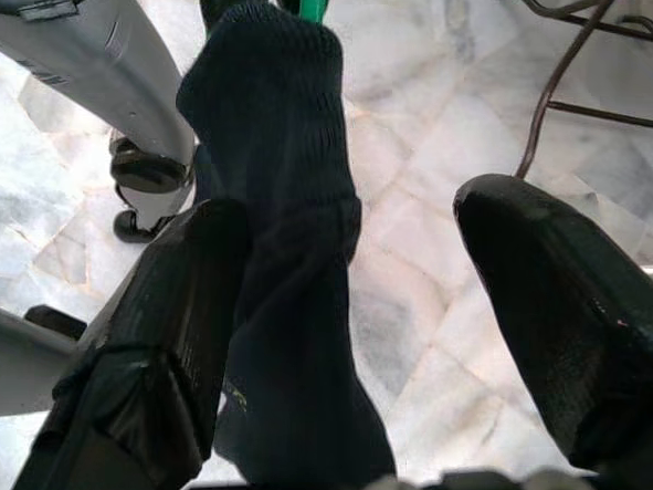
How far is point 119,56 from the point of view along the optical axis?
0.300 m

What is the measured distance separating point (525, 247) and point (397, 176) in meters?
0.919

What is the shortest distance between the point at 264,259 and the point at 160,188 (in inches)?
16.02

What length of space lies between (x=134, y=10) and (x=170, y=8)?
749 mm

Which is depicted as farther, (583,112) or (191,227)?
(583,112)

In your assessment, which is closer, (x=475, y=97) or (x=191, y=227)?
(x=191, y=227)

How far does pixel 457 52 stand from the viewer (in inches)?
43.00

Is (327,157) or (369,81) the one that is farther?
(369,81)

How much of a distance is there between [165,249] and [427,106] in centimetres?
104.7

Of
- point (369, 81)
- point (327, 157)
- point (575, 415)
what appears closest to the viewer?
point (575, 415)

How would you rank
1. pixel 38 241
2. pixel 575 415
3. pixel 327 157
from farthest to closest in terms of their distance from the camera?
pixel 38 241
pixel 327 157
pixel 575 415

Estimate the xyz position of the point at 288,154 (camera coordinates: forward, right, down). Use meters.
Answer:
(0.090, -0.008, -0.018)

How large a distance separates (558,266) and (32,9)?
30.7cm

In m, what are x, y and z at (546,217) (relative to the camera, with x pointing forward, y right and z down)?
(0.073, 0.036, -0.004)

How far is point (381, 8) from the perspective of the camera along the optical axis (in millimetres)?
1087

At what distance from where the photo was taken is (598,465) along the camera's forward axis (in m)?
0.063

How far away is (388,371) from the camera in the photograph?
0.863m

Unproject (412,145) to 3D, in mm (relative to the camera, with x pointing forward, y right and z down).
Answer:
(1000, 192, -223)

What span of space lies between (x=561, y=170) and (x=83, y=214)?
1.039 m

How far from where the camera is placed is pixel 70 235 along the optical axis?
0.774m

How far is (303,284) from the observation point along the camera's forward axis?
0.308 ft

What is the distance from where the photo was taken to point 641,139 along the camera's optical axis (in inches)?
44.91

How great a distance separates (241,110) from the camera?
93 mm
